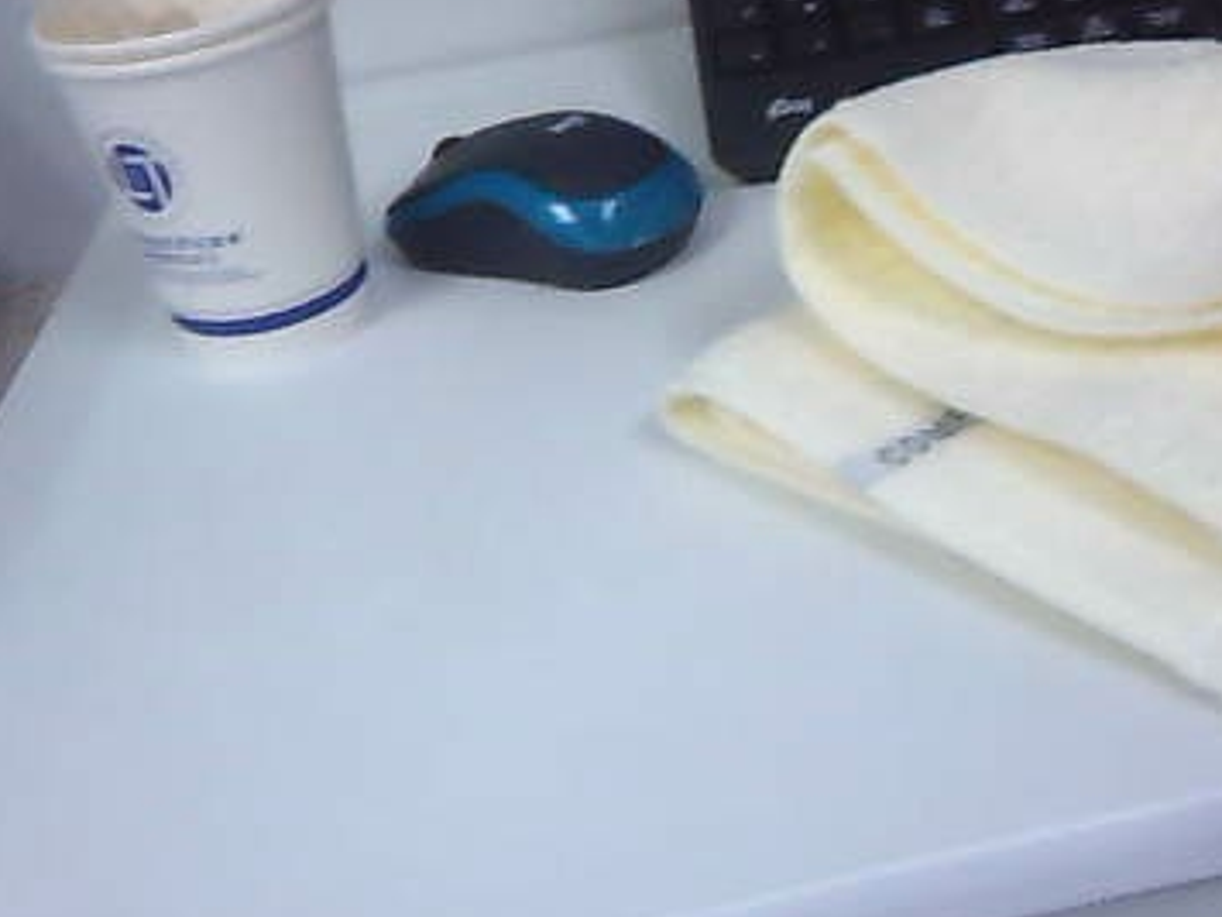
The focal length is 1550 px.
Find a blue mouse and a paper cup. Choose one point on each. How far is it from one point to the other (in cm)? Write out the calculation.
Blue mouse: pixel (571, 200), depth ~ 41.7 cm
Paper cup: pixel (190, 63), depth ~ 36.1 cm
Gap across the image ~ 8.9 cm
Depth gap = 41.7 - 36.1 = 5.6 cm
Straight-line distance = sqrt(gap across the image**2 + depth gap**2) = sqrt(8.9**2 + 5.6**2) = 10.5 cm
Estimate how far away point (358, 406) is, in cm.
39.3
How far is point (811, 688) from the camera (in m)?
0.28
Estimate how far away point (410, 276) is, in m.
0.45
